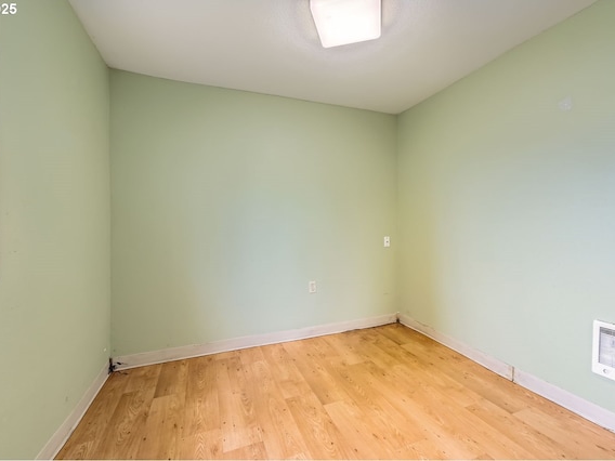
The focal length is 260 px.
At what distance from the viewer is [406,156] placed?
291cm

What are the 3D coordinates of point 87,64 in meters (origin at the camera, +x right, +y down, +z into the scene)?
(-1.42, -1.08, 1.74)

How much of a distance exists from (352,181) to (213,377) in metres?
2.22

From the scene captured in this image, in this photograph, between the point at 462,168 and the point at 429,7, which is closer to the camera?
the point at 429,7

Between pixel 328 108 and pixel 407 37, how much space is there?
1111mm

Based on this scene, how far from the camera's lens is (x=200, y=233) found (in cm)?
233

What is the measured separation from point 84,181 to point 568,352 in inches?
127

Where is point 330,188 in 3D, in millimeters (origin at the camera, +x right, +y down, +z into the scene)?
(252, -438, 2758)

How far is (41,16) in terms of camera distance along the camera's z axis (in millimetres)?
1266

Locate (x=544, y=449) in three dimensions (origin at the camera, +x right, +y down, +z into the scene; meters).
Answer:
(1.21, 1.12, 1.30)

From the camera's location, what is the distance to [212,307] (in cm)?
236

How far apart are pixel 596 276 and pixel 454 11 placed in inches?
69.0

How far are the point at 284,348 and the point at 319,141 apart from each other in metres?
2.08

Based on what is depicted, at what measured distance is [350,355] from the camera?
2.31 metres

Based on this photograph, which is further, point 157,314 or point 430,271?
point 430,271

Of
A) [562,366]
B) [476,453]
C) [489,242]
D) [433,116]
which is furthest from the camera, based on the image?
[433,116]

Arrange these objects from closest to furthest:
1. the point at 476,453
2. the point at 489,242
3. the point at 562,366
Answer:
the point at 476,453, the point at 562,366, the point at 489,242

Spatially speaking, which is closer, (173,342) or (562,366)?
(562,366)

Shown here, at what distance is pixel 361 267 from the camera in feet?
9.54

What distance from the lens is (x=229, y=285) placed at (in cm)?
240

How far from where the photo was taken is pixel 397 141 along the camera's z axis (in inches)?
120

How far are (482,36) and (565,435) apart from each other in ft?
8.02

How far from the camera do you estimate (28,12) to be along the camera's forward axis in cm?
118
